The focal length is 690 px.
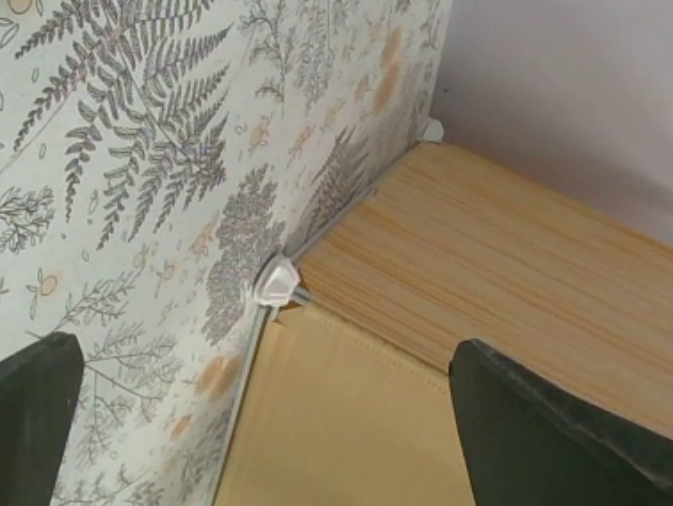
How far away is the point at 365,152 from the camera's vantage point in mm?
539

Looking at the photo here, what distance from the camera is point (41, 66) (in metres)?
0.187

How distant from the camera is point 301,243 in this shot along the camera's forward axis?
498mm

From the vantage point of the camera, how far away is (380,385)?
0.455 meters

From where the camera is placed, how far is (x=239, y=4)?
268 millimetres

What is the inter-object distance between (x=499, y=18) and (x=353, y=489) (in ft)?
1.306

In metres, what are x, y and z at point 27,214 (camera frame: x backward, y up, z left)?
(-0.210, 0.012, 0.097)

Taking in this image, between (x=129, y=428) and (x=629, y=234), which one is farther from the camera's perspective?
(x=629, y=234)

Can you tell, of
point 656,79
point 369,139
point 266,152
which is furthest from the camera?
point 656,79

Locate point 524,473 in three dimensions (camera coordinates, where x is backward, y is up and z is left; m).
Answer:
(-0.108, -0.034, -0.029)

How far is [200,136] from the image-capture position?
0.952 feet

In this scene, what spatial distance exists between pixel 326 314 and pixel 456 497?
15.3cm

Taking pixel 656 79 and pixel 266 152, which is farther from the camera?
pixel 656 79

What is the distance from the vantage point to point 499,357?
13.1cm

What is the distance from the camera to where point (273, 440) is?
20.94 inches

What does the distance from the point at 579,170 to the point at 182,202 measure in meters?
0.482

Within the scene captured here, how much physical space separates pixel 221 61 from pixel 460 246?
31.5cm

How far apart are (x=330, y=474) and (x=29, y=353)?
42.2cm

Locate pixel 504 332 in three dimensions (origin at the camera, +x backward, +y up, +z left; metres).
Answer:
(-0.479, -0.054, -0.113)

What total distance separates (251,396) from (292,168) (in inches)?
7.79

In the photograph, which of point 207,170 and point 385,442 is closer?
point 207,170

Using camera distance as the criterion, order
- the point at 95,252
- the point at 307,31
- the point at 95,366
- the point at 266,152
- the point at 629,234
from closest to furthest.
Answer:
the point at 95,252, the point at 95,366, the point at 307,31, the point at 266,152, the point at 629,234

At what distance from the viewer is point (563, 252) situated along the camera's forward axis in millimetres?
582
